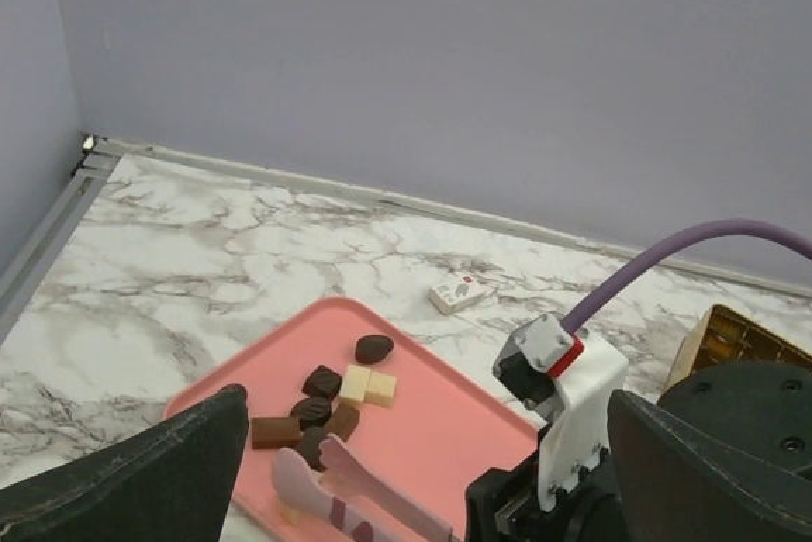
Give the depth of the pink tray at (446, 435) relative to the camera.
Roughly 21 inches.
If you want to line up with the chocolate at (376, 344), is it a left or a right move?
Left.
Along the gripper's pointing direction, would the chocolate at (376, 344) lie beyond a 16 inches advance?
No.
